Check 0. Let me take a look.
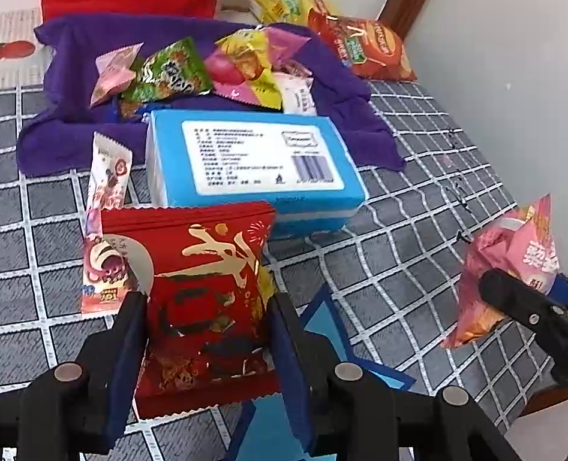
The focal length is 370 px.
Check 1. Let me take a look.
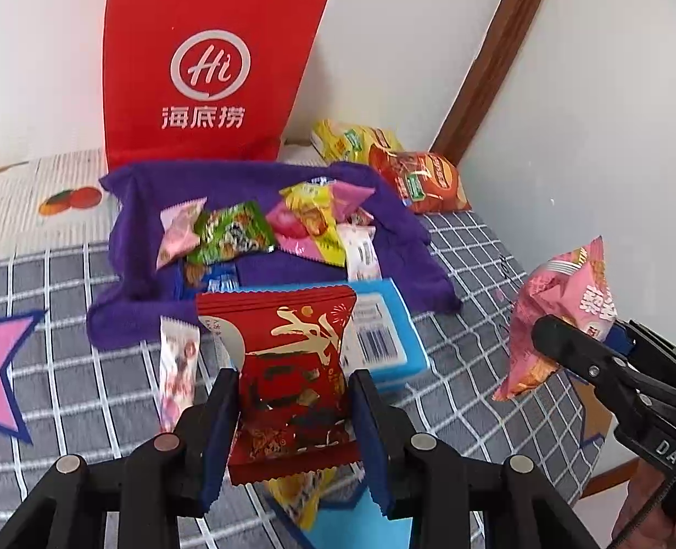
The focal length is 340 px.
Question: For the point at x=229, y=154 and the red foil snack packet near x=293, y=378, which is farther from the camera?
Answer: the point at x=229, y=154

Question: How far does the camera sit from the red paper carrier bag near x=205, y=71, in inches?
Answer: around 11.2 inches

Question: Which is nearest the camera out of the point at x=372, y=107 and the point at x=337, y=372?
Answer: the point at x=337, y=372

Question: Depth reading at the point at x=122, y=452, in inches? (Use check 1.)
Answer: around 6.9 inches

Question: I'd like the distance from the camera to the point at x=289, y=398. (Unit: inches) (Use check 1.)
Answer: around 3.8 inches

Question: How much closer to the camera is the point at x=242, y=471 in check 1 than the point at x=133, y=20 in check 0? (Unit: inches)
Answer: 10.0 inches

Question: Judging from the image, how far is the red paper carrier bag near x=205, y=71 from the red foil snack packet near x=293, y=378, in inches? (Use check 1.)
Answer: around 13.0 inches

